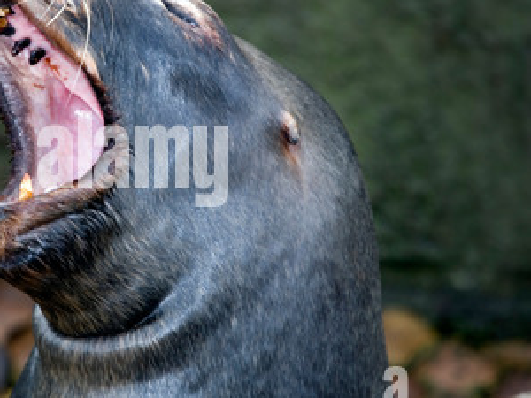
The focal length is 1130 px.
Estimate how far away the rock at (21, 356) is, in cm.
541.8
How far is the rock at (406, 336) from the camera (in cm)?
553.1
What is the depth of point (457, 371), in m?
5.371
